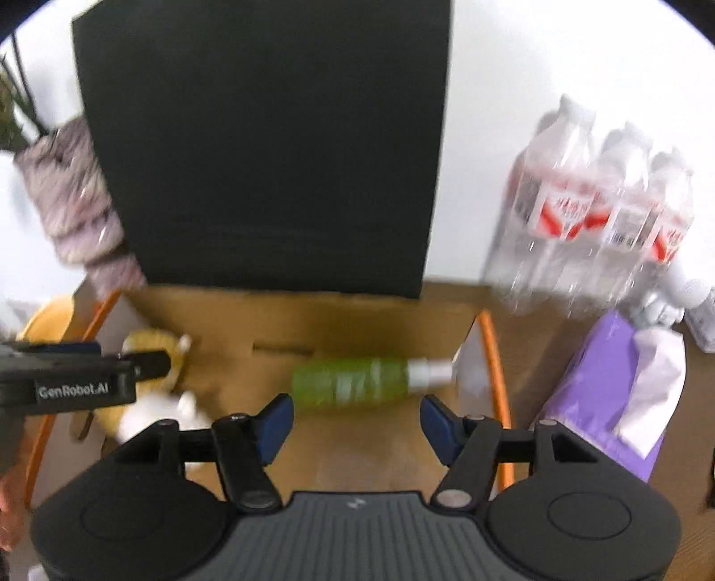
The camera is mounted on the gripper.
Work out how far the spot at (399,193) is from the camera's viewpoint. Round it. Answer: 7 in
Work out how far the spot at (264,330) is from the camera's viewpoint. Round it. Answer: 11 in
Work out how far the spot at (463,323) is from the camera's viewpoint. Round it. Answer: 10 in
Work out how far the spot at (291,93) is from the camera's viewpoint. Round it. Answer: 6 in
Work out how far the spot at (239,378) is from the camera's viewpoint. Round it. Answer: 11 in
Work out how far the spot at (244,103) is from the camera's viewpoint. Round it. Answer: 6 in
